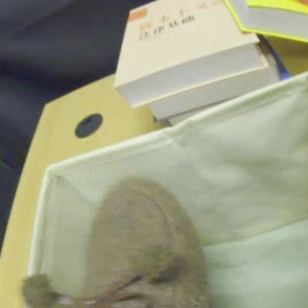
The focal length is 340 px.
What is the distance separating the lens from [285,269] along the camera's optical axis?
24.7 centimetres

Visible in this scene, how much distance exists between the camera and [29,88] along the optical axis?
0.742 metres

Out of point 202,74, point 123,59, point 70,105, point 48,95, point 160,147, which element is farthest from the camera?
point 48,95

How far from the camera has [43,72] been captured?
710 millimetres

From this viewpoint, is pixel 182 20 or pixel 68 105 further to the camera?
pixel 68 105

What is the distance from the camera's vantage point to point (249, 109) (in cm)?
18.9

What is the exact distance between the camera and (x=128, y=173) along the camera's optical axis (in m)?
0.224

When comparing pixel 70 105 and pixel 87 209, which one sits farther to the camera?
pixel 70 105

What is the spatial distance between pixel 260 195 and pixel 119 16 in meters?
0.529

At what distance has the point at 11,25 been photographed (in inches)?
24.21

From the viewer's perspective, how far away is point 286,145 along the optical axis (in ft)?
0.685

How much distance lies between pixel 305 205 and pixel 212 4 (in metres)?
0.336

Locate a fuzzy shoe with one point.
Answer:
(146, 293)

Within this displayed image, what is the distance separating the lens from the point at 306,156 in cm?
21.6

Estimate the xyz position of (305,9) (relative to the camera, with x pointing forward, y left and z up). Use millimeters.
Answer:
(305, -159, 188)

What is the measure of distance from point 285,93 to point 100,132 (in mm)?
369

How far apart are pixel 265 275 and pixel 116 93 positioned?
437 millimetres

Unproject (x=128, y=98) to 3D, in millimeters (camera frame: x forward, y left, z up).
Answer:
(376, 28, 73)
